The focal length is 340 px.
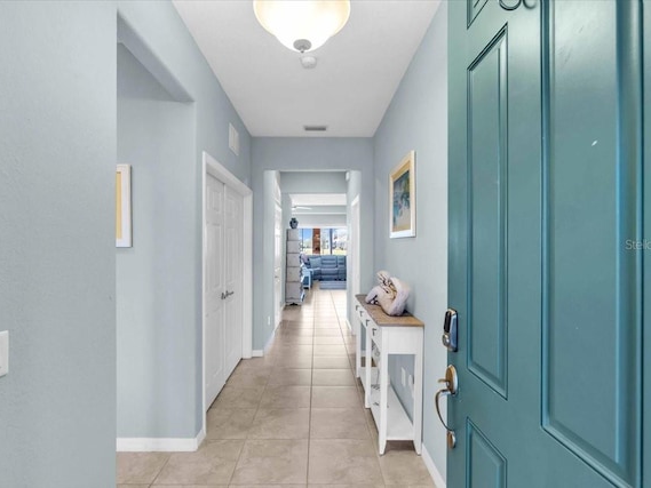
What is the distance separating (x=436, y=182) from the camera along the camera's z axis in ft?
6.54

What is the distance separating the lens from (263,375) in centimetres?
355

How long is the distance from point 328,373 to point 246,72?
296cm

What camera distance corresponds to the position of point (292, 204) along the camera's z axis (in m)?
9.10

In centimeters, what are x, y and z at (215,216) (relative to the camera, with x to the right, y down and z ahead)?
(-97, -24, 298)

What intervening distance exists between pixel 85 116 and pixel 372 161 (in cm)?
331

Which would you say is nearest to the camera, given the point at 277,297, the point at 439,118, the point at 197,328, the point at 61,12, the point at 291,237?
the point at 61,12

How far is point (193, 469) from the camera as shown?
2066 millimetres

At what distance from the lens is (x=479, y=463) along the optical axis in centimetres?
86

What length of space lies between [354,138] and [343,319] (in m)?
3.56

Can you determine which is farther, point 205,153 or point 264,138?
point 264,138

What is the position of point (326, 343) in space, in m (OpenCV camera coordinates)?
(0.01, 1.40, 4.80)

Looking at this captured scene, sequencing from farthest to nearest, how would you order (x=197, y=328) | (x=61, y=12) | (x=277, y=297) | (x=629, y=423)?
1. (x=277, y=297)
2. (x=197, y=328)
3. (x=61, y=12)
4. (x=629, y=423)

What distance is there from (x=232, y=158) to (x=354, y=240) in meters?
2.35

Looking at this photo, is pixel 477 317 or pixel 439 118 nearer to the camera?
pixel 477 317

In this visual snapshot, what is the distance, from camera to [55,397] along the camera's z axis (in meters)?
1.01

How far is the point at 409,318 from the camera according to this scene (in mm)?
2381

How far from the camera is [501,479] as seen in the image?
759 mm

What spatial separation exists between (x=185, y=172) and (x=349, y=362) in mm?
2821

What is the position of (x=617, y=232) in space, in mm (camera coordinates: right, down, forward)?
(408, -16, 490)

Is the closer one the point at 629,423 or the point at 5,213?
the point at 629,423

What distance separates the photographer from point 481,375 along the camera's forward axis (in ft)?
2.81

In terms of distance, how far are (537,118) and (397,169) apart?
222cm
